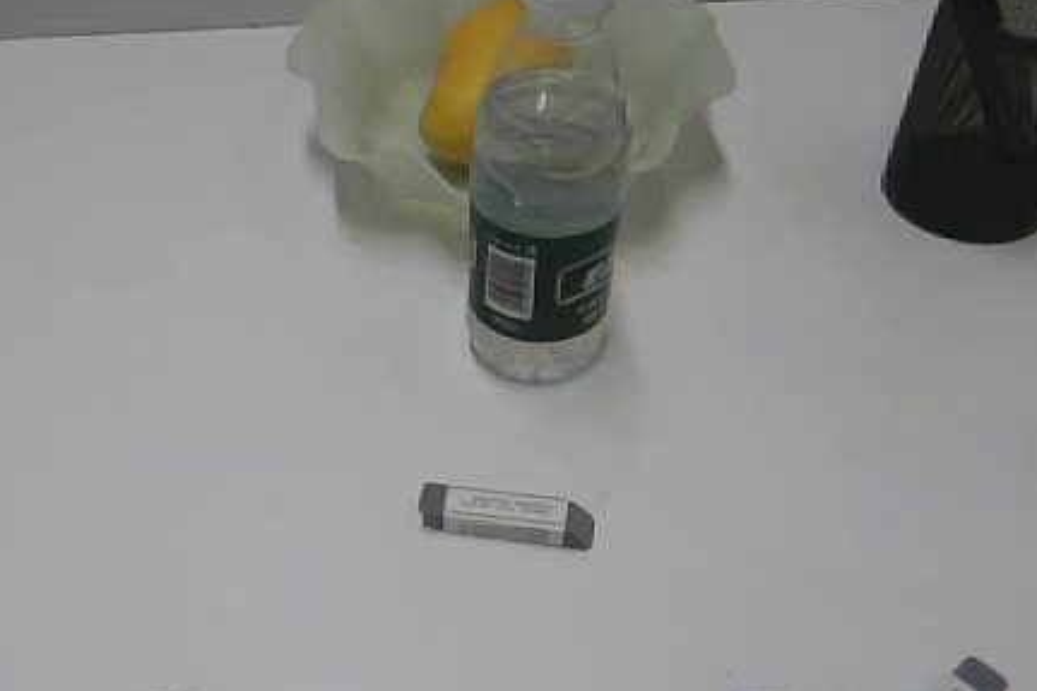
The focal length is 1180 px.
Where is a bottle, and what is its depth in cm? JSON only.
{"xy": [552, 136], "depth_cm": 41.2}
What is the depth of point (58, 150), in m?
0.605
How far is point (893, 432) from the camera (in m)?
0.472
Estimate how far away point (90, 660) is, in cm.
40.5
